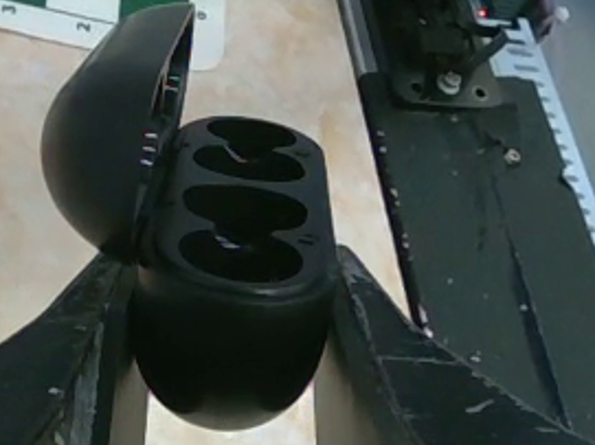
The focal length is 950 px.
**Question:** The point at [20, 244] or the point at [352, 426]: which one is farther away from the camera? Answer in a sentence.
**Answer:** Ranking the point at [20, 244] and the point at [352, 426] by depth, the farther comes out as the point at [20, 244].

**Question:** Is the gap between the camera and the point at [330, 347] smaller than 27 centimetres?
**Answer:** yep

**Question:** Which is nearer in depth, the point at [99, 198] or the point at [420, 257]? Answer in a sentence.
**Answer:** Looking at the point at [99, 198] and the point at [420, 257], what sits nearer the lens is the point at [99, 198].

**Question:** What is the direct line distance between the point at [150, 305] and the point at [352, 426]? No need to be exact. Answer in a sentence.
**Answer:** Between the point at [150, 305] and the point at [352, 426], the distance is 3 centimetres.

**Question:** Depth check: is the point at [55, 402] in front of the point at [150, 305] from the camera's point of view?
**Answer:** yep

